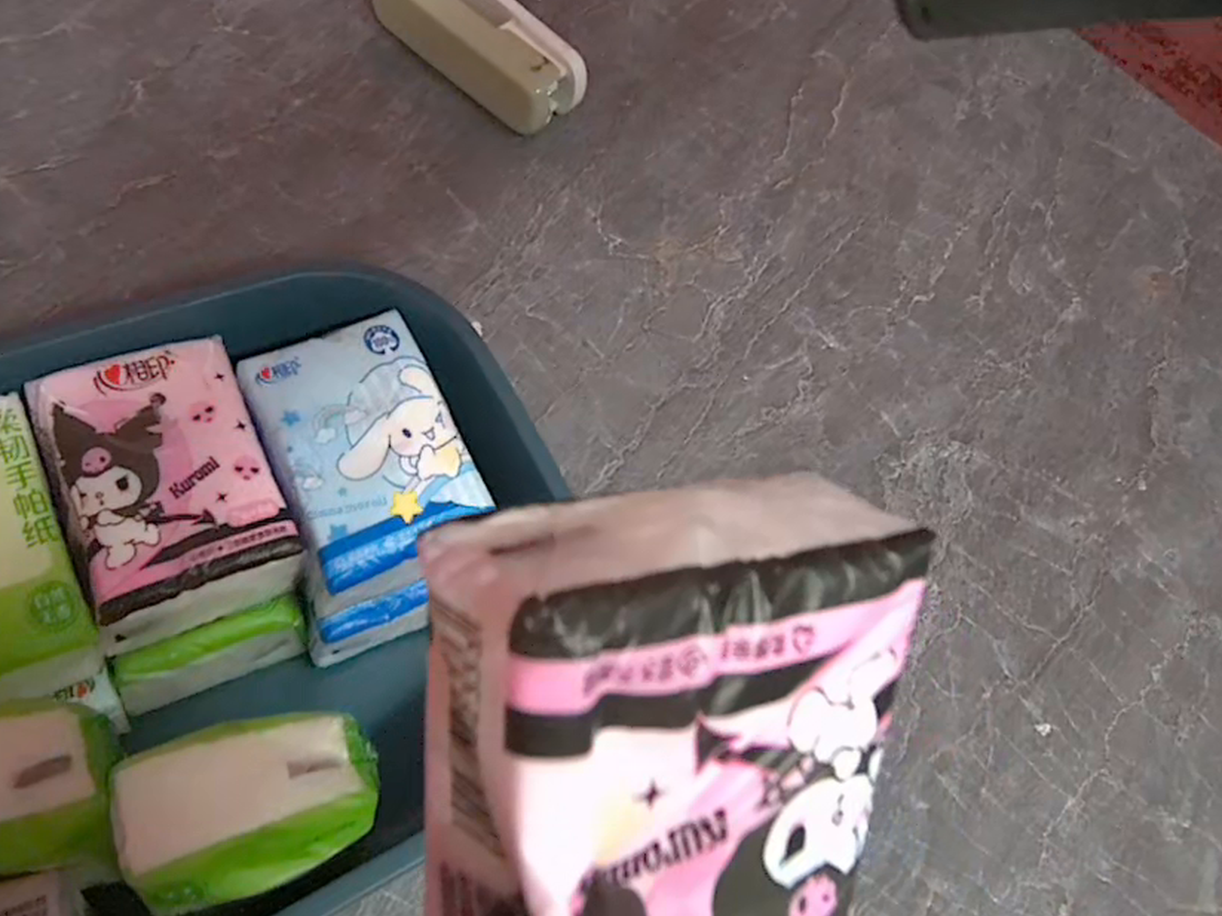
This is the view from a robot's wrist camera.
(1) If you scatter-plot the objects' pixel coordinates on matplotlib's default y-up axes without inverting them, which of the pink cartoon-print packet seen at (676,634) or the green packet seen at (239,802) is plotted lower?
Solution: the pink cartoon-print packet
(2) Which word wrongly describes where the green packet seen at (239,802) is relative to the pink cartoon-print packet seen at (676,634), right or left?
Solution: right
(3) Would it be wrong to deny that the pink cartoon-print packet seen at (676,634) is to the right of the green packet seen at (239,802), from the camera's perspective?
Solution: yes
